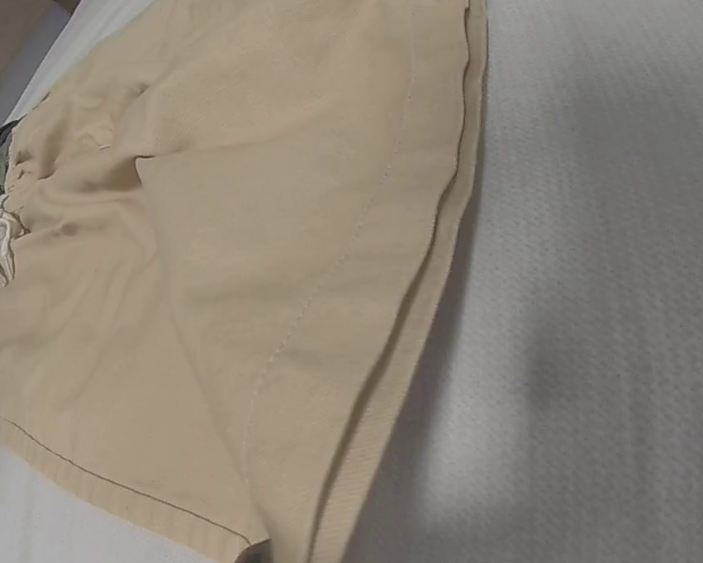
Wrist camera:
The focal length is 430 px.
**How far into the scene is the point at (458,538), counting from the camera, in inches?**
3.2 inches

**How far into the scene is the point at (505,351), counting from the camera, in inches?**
3.7 inches

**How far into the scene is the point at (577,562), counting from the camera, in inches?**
2.7 inches

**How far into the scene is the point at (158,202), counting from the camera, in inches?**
5.9 inches

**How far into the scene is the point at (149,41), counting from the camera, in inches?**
10.2 inches

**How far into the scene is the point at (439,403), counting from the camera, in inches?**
3.8 inches

